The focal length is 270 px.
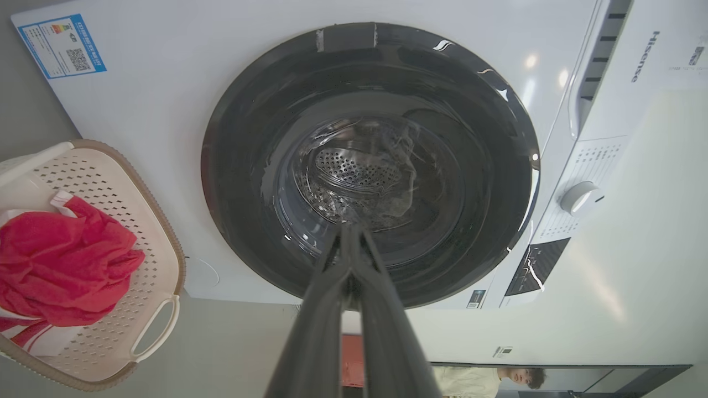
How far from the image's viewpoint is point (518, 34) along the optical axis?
0.305 metres

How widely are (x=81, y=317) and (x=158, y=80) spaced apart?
1.147 ft

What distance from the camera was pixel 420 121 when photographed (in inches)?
14.41

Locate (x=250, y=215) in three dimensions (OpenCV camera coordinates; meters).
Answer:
(-0.169, 0.008, 0.450)

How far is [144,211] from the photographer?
1.416ft

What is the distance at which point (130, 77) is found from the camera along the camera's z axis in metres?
0.361

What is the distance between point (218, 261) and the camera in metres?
0.576

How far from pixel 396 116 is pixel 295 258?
313mm

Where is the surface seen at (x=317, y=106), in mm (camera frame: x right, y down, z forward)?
(-46, -136, 354)

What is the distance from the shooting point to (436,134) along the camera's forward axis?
37.5cm

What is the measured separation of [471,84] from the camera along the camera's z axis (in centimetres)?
31.2

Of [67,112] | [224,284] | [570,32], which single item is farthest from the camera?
[224,284]

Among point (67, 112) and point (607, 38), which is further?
point (67, 112)

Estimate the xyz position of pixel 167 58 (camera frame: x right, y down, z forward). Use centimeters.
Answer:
(-24.0, -19.8, 34.4)

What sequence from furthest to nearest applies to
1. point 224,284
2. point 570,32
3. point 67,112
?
point 224,284
point 67,112
point 570,32

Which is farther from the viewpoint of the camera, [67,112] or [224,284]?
[224,284]

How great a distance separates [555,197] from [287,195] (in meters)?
0.451

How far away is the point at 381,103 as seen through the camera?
1.159 feet

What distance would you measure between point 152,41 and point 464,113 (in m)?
0.405

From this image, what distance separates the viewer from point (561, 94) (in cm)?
34.4

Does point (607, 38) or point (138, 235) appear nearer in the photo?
point (607, 38)

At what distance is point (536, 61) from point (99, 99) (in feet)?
1.957

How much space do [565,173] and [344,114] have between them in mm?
354
